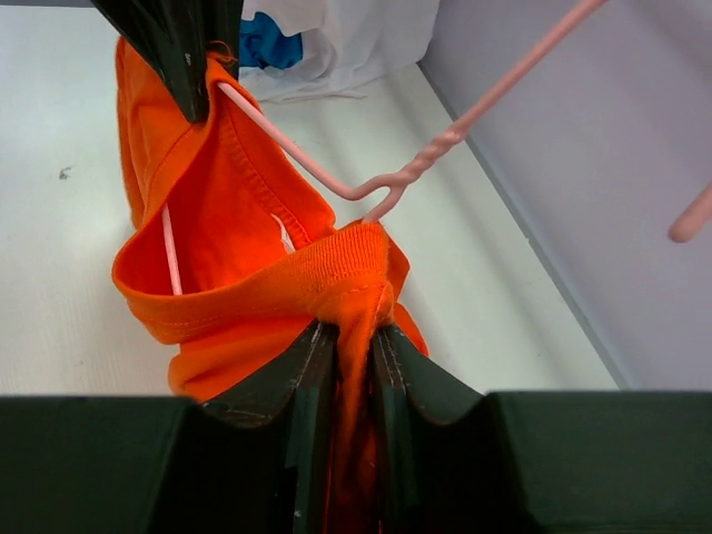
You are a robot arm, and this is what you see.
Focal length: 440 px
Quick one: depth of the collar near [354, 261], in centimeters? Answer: 11.9 cm
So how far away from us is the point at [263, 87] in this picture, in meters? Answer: 0.605 m
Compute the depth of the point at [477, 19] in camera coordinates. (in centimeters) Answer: 68.0 cm
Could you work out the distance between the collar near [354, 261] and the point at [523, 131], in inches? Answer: 24.7 in
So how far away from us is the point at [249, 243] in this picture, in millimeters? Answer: 241 mm
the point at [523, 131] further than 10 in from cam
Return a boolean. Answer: true
